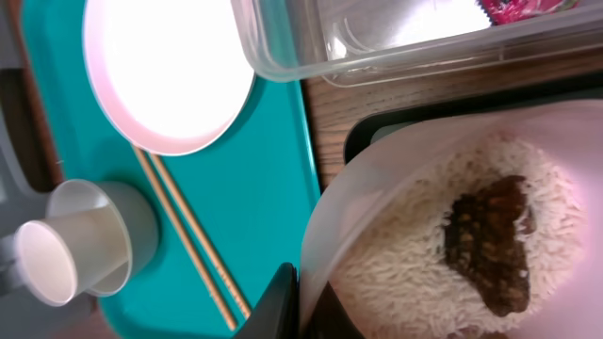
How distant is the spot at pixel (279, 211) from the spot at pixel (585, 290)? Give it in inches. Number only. 7.9
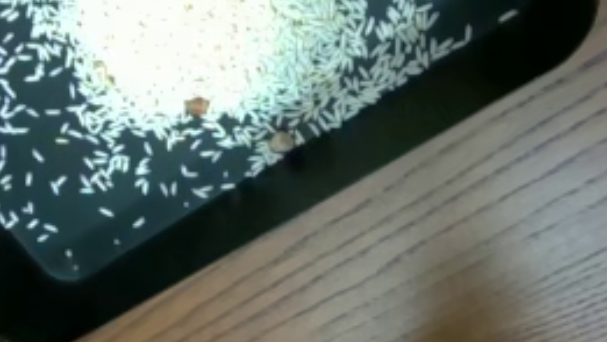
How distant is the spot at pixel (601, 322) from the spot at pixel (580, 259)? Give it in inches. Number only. 1.2
